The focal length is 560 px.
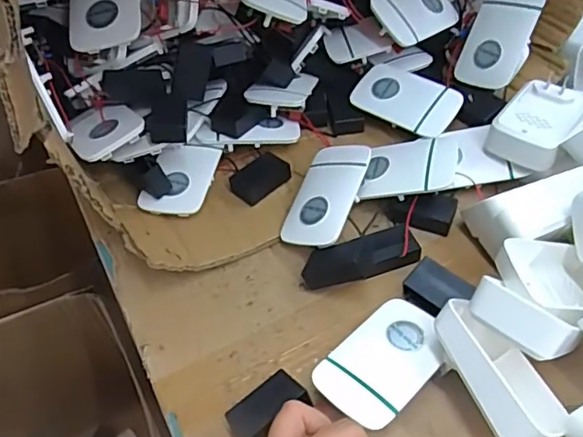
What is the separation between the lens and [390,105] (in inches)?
20.59

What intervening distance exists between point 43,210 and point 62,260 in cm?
13.6

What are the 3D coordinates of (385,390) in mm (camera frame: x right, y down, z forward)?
(59, 108, 353)

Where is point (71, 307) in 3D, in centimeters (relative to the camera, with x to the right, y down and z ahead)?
(-35.5, 14.3, 90.4)

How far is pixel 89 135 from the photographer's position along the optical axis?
0.456m

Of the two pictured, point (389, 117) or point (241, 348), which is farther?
point (389, 117)

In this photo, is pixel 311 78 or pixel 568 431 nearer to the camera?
pixel 568 431

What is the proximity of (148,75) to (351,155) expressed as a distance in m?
0.190

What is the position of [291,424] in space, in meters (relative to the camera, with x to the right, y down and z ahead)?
(0.000, 0.110, 0.298)

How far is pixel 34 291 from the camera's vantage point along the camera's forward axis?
927 millimetres

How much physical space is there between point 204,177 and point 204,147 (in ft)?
0.122

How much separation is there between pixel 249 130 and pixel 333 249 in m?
0.149

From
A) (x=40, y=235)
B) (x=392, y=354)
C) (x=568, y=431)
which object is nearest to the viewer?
(x=568, y=431)

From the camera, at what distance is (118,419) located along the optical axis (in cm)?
113.8

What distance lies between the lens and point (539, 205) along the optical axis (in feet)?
1.324

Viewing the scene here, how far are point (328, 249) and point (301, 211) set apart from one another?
0.044 metres

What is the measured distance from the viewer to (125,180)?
52.2 cm

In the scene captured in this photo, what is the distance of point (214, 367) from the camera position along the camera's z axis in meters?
0.399

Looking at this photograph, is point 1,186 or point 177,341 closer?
point 177,341

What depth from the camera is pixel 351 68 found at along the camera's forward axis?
0.556 metres

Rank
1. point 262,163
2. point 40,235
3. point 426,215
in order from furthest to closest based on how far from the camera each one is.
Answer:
1. point 40,235
2. point 262,163
3. point 426,215

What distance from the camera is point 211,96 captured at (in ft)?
1.701

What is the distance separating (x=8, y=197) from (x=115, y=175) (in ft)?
2.396
